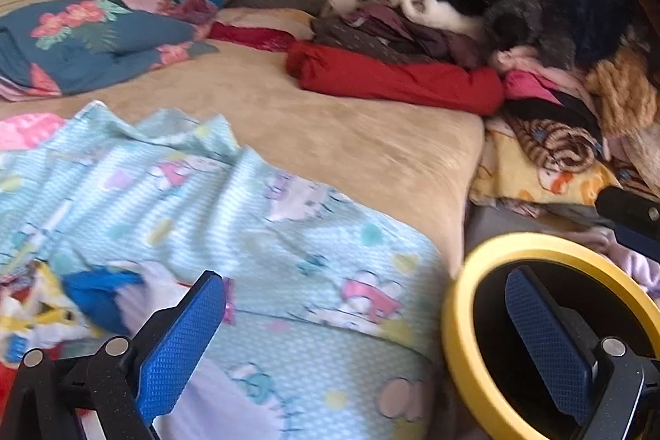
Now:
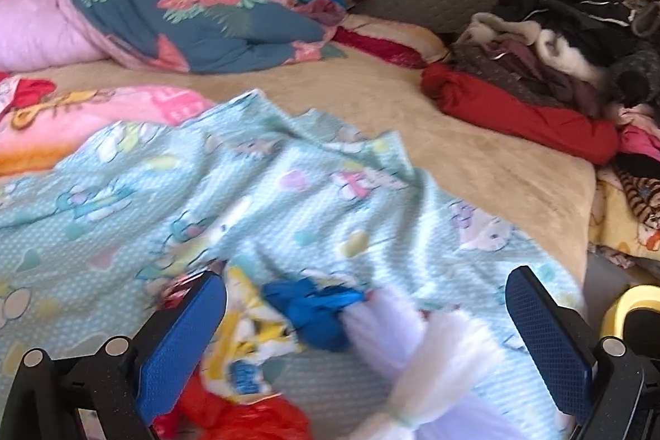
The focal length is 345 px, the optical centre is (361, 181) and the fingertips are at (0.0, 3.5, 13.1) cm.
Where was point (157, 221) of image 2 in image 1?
[6, 236]
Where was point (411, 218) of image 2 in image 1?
[217, 197]
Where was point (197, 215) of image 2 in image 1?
[33, 226]
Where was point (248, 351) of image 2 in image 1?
[23, 327]
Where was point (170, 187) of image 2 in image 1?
[20, 206]
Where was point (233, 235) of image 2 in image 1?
[57, 237]
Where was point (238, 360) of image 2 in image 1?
[11, 334]
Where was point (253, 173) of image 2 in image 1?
[80, 179]
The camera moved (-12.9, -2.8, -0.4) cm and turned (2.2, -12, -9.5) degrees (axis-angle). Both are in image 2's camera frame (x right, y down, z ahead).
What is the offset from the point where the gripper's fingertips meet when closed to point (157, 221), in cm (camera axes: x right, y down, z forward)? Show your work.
Match in image 1: (6, 236)
Lens distortion: too large to triangulate
Depth ≈ 26.8 cm
Right of the camera ≈ -18.2 cm
Down from the camera ≈ 3.5 cm
Offset = (right, down, depth) − fingertips = (-18.2, 3.5, 26.8) − (0.0, 3.5, 13.1) = (-18.2, 0.0, 13.7) cm
If I closed now, would that point be between the fingertips? no
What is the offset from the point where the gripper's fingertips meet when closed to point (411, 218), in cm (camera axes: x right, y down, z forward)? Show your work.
Match in image 1: (217, 197)
Lens distortion: too large to triangulate
Depth ≈ 35.4 cm
Right of the camera = (x − centre x) × depth ÷ focal length = (411 − 361) × 35.4 ÷ 345 = 5.1 cm
Down from the camera = (y − centre y) × depth ÷ focal length = (218 − 181) × 35.4 ÷ 345 = 3.8 cm
Offset = (right, down, depth) − fingertips = (5.1, 3.8, 35.4) − (0.0, 3.5, 13.1) = (5.1, 0.3, 22.3) cm
If I closed now, would that point be between the fingertips? no
